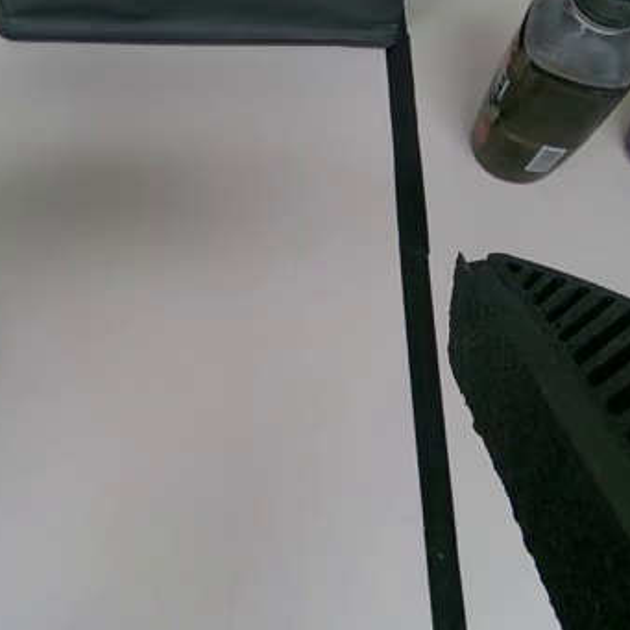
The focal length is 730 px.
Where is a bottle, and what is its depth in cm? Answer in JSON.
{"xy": [575, 56], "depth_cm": 38.2}
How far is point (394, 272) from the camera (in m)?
0.468
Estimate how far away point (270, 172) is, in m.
0.497
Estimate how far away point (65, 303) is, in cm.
45.7
